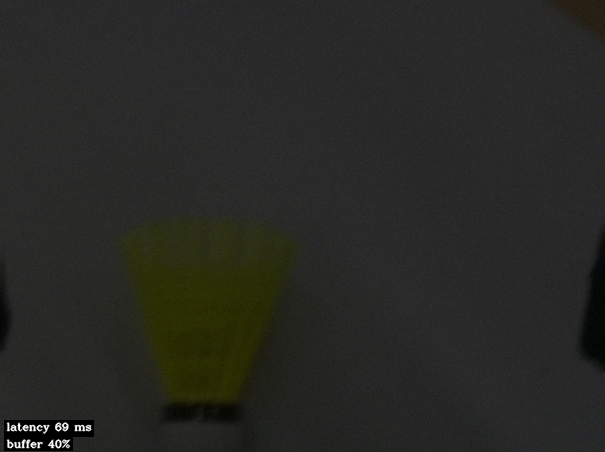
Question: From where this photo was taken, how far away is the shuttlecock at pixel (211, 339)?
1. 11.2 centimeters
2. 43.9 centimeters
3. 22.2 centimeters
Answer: 3. 22.2 centimeters

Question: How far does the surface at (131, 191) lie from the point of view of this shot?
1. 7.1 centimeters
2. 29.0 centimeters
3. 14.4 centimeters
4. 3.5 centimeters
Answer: 2. 29.0 centimeters

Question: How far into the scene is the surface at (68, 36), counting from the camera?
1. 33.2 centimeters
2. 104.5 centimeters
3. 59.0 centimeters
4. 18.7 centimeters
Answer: 1. 33.2 centimeters

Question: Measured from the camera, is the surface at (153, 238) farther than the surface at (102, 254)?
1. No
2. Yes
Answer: 1. No

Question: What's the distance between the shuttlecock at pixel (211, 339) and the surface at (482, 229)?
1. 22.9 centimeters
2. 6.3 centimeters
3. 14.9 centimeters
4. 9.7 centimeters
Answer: 3. 14.9 centimeters

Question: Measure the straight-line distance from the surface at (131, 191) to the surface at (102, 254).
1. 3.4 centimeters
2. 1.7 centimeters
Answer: 1. 3.4 centimeters

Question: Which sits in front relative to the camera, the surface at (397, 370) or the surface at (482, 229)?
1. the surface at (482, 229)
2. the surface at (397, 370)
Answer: 2. the surface at (397, 370)

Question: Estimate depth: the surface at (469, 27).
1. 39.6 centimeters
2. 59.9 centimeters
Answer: 1. 39.6 centimeters

